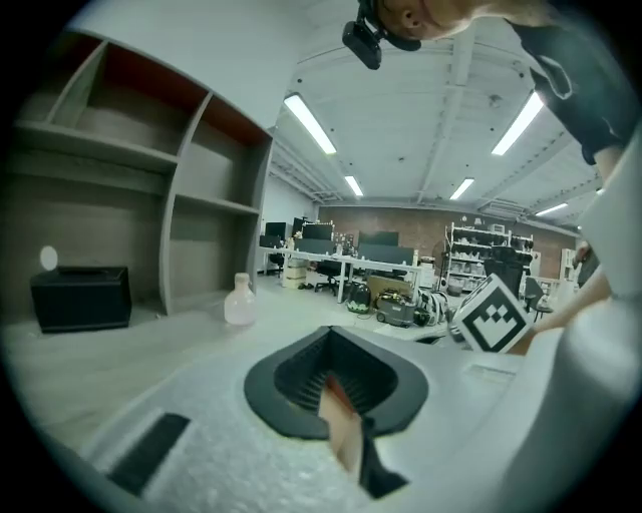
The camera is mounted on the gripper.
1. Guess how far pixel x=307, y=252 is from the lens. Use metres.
Roughly 2.60 m
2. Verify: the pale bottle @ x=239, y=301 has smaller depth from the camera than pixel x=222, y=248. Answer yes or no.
Yes
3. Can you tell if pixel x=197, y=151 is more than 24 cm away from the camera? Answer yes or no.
Yes
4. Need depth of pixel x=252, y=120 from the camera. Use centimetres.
Roughly 35 cm
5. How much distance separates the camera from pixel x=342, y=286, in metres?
Roughly 2.34 m
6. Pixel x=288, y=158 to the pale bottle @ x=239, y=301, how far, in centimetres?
Roughly 340 cm
